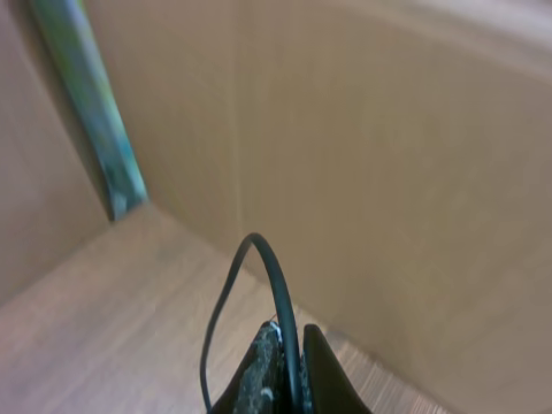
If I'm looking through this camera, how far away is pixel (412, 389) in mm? 463 mm from the camera.
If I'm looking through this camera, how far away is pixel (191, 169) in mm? 469 mm from the camera.
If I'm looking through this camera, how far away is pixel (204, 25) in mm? 292 mm from the camera.
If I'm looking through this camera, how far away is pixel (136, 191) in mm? 616 mm from the camera.
